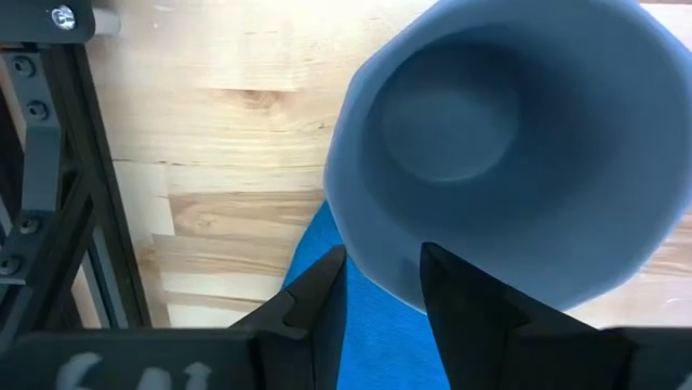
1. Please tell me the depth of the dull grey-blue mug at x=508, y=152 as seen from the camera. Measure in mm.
Maybe 161 millimetres.
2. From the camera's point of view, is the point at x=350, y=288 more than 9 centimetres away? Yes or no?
Yes.
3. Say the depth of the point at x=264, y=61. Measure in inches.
Maybe 6.8 inches.
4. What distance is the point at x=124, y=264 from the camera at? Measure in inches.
8.6 inches from the camera.
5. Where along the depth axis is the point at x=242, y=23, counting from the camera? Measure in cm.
Looks like 16.6 centimetres.
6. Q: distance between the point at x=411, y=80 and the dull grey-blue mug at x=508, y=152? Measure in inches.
I get 2.2 inches.
